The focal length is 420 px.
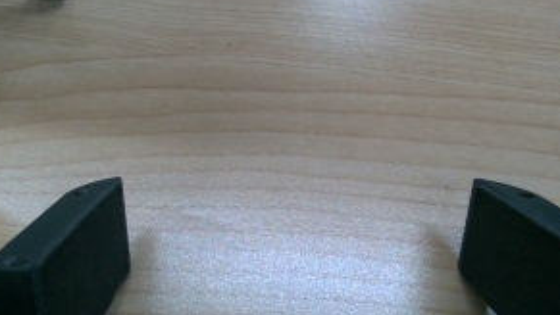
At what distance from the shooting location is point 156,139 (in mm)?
118

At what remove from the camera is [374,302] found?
9.7cm

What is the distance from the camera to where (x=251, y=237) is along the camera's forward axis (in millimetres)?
104

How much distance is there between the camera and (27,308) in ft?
0.189

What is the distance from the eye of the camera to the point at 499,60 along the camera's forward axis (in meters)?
0.139

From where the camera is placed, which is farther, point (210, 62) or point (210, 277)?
point (210, 62)

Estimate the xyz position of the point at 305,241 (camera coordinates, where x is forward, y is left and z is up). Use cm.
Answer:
(10.4, -0.6, -2.1)

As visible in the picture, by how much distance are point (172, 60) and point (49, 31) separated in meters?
0.045

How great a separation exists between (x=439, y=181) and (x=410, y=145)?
13 millimetres

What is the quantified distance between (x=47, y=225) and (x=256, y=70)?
82 mm

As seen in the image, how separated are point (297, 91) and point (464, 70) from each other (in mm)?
54

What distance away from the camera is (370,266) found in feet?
0.334

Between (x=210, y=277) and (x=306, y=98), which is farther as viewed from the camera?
(x=306, y=98)

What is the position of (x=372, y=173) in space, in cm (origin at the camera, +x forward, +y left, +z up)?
(11.5, -2.5, -0.5)

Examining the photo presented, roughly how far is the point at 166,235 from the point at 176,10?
0.082 m

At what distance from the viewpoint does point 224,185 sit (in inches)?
4.37

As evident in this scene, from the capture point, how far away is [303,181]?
113 millimetres

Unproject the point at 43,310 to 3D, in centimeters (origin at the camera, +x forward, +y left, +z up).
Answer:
(5.9, 3.5, -2.3)

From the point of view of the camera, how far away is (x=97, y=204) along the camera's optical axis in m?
0.075
